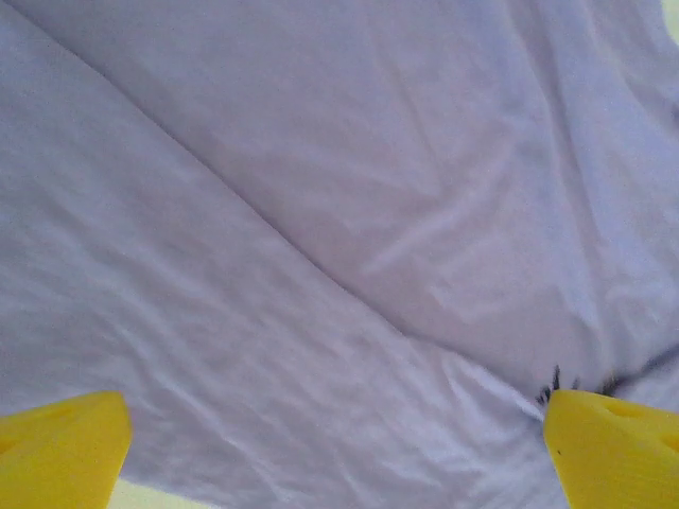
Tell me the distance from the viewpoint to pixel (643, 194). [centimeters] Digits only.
26.8

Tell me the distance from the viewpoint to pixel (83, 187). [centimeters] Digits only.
15.1

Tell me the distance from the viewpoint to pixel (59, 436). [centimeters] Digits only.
7.1

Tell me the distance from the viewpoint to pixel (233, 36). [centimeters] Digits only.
15.7

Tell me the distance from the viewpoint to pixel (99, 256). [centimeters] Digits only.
15.9

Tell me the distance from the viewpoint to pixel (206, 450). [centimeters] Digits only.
19.6

